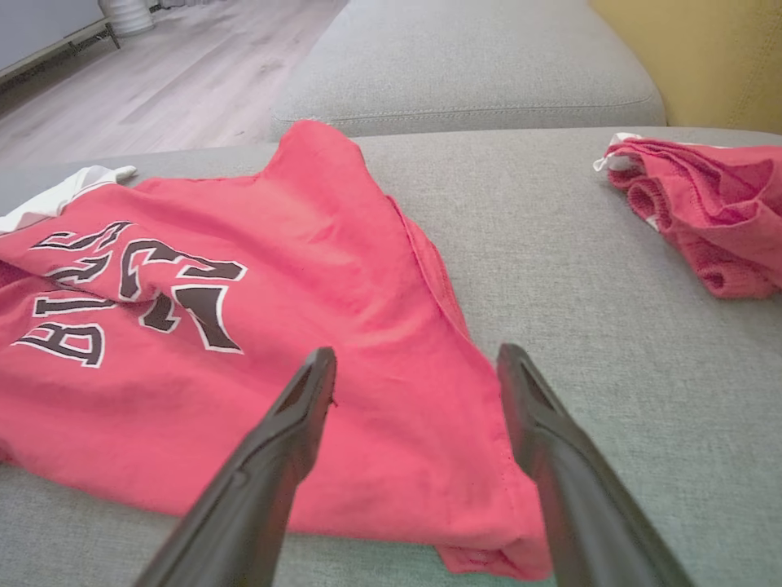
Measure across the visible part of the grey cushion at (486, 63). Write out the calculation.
True size: about 49.9 cm
Endpoints: (296, 69), (635, 60)
Size in pixels = sqrt((635 - 296)^2 + (69 - 60)^2) = 339 px
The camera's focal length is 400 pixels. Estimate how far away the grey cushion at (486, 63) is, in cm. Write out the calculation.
Distance from the camera = focal length * true size / size in pixels = 400 * 49.9 / 339 = 58.9 cm
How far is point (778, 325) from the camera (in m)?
0.200
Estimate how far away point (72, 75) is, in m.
2.062
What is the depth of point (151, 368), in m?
0.194
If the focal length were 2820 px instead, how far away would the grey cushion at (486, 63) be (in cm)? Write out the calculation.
Distance from the camera = focal length * true size / size in pixels = 2820 * 49.9 / 339 = 415.1 cm
